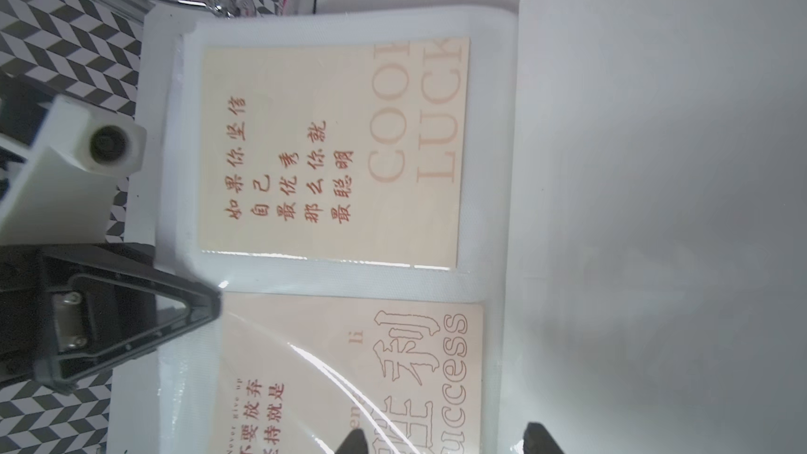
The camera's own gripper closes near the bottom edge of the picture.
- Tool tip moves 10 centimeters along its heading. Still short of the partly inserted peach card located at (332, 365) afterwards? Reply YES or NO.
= NO
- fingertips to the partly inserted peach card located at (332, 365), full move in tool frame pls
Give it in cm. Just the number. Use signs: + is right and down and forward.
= [-4.9, 3.7, 6.6]
